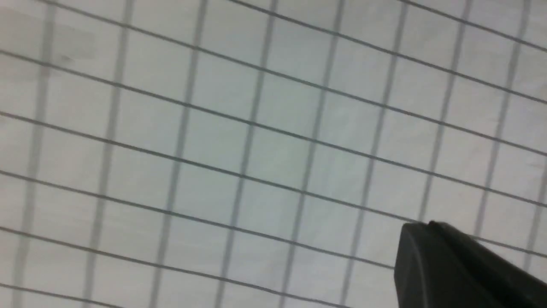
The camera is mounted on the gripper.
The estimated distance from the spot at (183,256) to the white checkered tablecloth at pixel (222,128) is 10 centimetres.
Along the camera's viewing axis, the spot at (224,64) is 28 centimetres out.
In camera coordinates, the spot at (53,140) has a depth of 27 centimetres.
